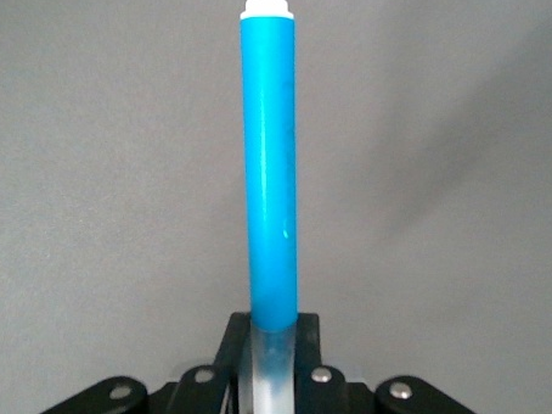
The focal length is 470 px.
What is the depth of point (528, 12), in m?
0.26
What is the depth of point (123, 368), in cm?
29.3
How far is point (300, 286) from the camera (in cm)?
28.7
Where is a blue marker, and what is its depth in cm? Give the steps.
Position in the image: (265, 21)
Edge pixels: (247, 212), (295, 212)
Span in pixels = 295 − 247 = 48 px
Real span ≈ 1.4 cm
Depth = focal length × real span / span in pixels = 470 × 1.4 / 48 = 13.7 cm
